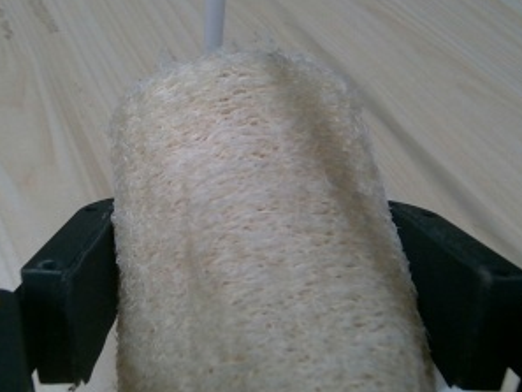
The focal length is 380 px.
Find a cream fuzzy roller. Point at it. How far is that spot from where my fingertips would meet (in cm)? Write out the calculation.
Where the fingertips would meet: pixel (245, 217), depth ≈ 11.2 cm
Cream fuzzy roller: pixel (269, 319), depth ≈ 6.1 cm
Ahead = object depth - fingertip depth = 6.1 - 11.2 = -5.1 cm
Right of the fingertips ≈ 0.0 cm
Down from the fingertips ≈ 1.3 cm
Distance = √(ahead² + right² + down²) = √((-5.1)² + 0.0² + 1.3²) = 5.3 cm
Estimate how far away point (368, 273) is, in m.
0.067
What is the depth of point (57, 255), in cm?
7.1
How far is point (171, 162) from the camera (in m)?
0.075
